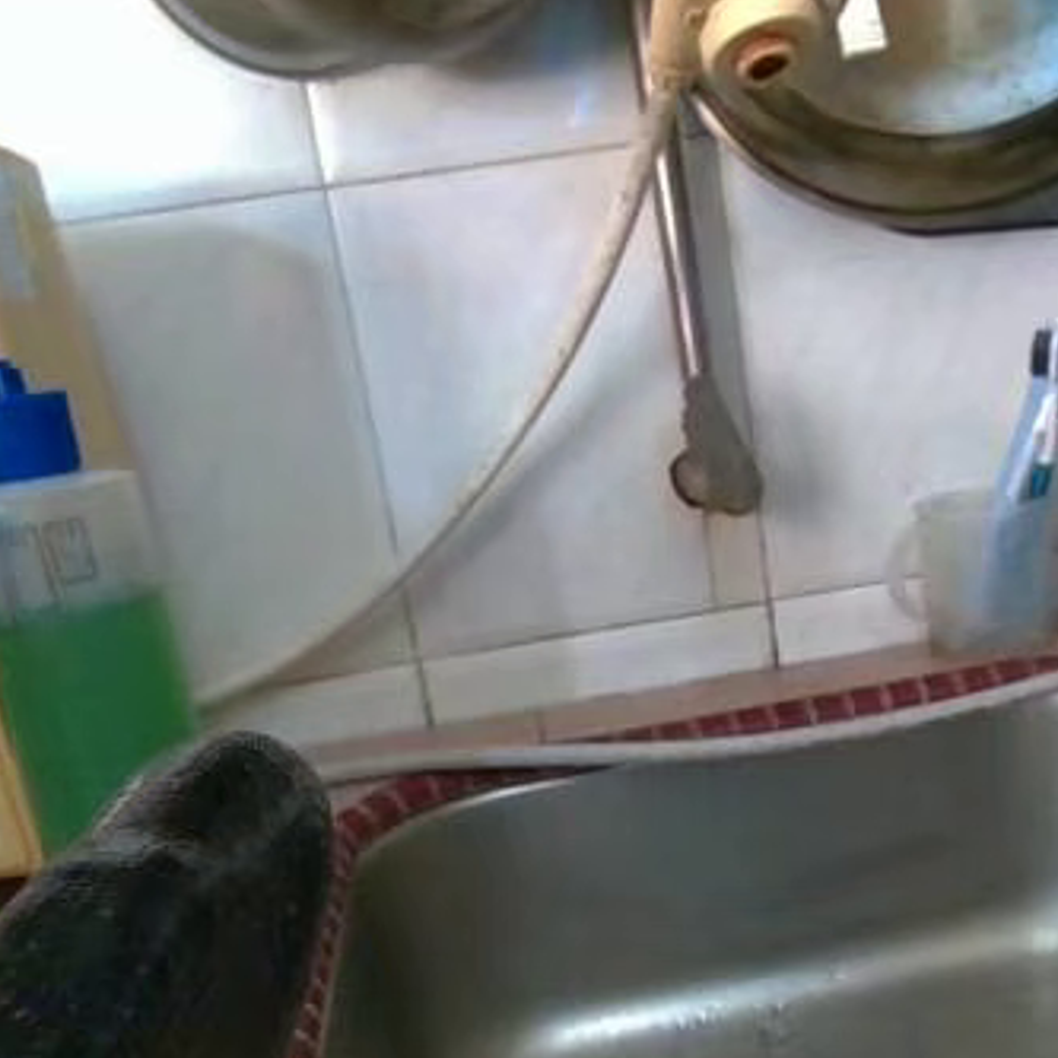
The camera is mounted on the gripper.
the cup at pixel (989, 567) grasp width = 8.6cm
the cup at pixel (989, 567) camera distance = 64.6cm
